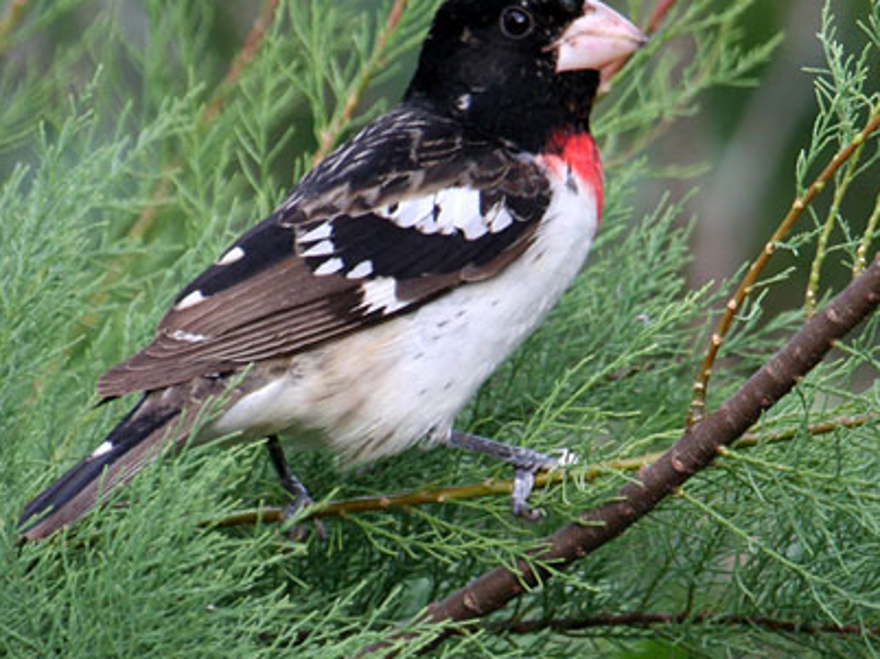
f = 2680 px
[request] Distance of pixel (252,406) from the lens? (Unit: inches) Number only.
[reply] 24.9
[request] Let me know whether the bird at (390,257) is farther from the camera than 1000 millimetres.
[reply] no
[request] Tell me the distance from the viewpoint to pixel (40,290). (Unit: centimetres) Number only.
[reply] 55.4
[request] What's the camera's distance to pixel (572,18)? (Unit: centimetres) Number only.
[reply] 69.9
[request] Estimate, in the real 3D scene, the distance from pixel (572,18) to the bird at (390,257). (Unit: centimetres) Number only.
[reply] 9.0
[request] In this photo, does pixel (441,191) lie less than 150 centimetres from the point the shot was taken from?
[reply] yes
